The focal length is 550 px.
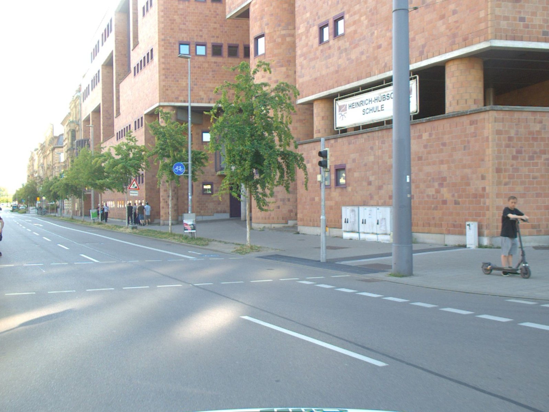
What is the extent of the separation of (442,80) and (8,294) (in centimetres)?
1822

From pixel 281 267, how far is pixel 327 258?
1.39m

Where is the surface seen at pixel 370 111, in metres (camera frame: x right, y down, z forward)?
(4.14, -3.88, 23.86)

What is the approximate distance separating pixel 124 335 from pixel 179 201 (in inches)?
1533

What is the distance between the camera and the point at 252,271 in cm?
1546

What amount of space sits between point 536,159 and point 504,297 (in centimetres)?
956

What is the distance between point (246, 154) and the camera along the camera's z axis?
770 inches

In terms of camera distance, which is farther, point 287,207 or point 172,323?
point 287,207

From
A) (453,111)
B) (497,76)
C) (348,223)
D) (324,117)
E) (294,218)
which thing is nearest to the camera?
(453,111)

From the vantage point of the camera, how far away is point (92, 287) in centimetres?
1190

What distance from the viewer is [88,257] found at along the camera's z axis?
20.2m

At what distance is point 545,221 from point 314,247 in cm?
841

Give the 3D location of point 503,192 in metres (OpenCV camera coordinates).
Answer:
(7.63, -0.42, 18.44)

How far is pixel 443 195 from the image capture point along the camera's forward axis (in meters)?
20.2

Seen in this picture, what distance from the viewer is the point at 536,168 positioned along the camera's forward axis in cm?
1870

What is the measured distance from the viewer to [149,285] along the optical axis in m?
12.2

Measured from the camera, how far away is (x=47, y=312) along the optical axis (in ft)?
28.8

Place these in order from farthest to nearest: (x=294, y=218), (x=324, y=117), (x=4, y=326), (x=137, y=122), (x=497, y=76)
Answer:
(x=137, y=122), (x=294, y=218), (x=324, y=117), (x=497, y=76), (x=4, y=326)

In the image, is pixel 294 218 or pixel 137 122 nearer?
pixel 294 218

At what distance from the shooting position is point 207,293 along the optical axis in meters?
11.1

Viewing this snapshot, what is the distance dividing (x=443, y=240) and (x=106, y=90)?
51.8 metres

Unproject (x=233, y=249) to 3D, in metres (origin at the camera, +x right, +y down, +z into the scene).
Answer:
(-1.81, 1.79, 24.29)

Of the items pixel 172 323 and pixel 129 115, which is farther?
pixel 129 115
